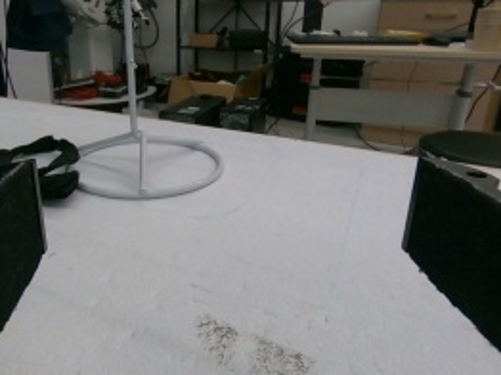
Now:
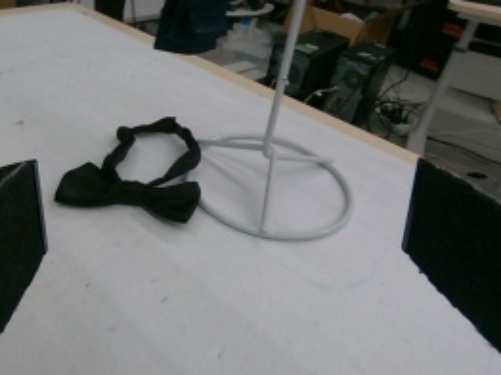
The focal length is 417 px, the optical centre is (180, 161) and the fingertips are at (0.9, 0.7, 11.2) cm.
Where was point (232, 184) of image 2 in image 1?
[113, 173]
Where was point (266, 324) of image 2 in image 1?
[152, 250]
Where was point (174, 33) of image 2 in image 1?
[20, 27]
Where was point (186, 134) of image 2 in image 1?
[63, 144]
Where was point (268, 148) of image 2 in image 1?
[137, 132]
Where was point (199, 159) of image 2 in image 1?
[78, 158]
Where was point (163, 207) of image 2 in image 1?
[45, 192]
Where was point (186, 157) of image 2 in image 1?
[63, 156]
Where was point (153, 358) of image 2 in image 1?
[43, 295]
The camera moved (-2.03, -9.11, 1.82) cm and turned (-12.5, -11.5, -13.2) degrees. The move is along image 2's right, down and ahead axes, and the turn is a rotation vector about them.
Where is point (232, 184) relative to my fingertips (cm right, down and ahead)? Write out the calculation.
Same point in image 1: (113, 173)
Lens distortion: small
With the camera's turn undone = (113, 173) rotated by (12.5, 11.5, 13.2) degrees = (206, 76)
Parallax in y = 76 − 184 = -108 px
Pixels from centre = 76 − 161 = -85 px
Depth = (focal length × move down − pixels from centre × move ahead) / parallax = (417 × (-9.11) − (-85) × 1.82) / (-108) = (-3798.87 − (-154.7)) / (-108) = -3644.17 / (-108) = 33.7 cm
Right of the camera = (x − centre x) × depth / focal length = (232 − 180) × 33.7 / 417 = 4.2 cm
Down from the camera = (y − centre y) × depth / focal length = (184 − 161) × 33.7 / 417 = 1.9 cm
Offset = (right, down, depth) − fingertips = (4.2, 1.9, 33.7) − (0.9, 0.7, 11.2) = (3.3, 1.2, 22.5) cm
Would closing now pinch that exact spot? no
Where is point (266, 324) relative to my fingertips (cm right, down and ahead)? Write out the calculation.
Same point in image 1: (152, 250)
Lens distortion: small
With the camera's turn undone = (152, 250) rotated by (12.5, 11.5, 13.2) degrees = (226, 159)
Parallax in y = 159 − 324 = -165 px
Pixels from centre = 159 − 161 = -2 px
Depth = (focal length × move down − pixels from centre × move ahead) / parallax = (417 × (-9.11) − (-2) × 1.82) / (-165) = (-3798.87 − (-3.64)) / (-165) = -3795.23 / (-165) = 23.0 cm
Right of the camera = (x − centre x) × depth / focal length = (266 − 180) × 23.0 / 417 = 4.7 cm
Down from the camera = (y − centre y) × depth / focal length = (324 − 161) × 23.0 / 417 = 9.0 cm
Offset = (right, down, depth) − fingertips = (4.7, 9.0, 23.0) − (0.9, 0.7, 11.2) = (3.8, 8.3, 11.8) cm
Would closing now pinch that exact spot? no
